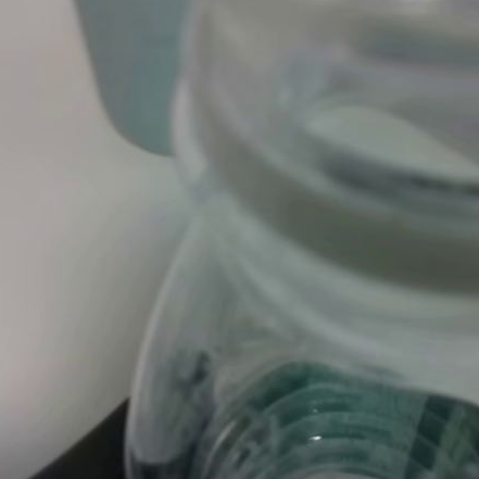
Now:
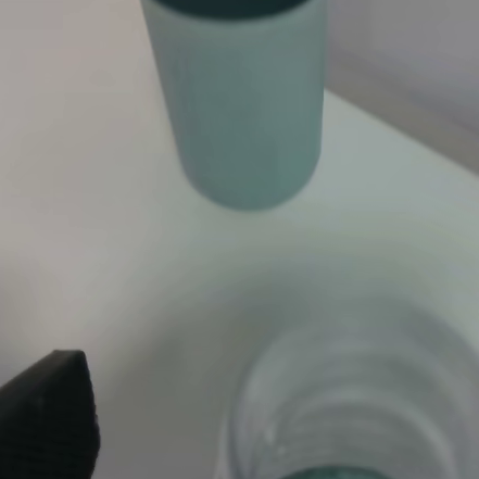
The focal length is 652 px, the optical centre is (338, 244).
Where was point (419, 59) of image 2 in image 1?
[363, 7]
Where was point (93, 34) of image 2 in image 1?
out of view
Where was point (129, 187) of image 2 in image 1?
[35, 132]
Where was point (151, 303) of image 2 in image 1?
[55, 260]
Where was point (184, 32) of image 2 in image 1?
out of view
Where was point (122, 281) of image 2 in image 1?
[21, 235]
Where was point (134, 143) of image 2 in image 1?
[42, 86]
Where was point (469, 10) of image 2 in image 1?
out of view
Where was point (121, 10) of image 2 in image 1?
out of view
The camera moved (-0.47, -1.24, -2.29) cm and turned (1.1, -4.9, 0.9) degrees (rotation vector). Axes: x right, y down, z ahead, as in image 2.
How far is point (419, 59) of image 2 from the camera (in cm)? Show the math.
Match in image 1: (363, 7)
Lens distortion: small
Corrected for the turn = (363, 7) rotated by (-1.1, 4.9, -0.9) degrees = (415, 19)
Shift in y = 19 - 59 = -40 px
Pixels from centre = 19 - 244 = -225 px
Depth = (focal length * move down - pixels from centre * move ahead) / shift = (652 * (-1.24) - (-225) * (-2.29)) / (-40) = (-808.48 - 515.25) / (-40) = -1323.73 / (-40) = 33.1 cm
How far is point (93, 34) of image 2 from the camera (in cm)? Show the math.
Match in image 1: out of view, so can't triangulate
Depth ~ 38.2 cm
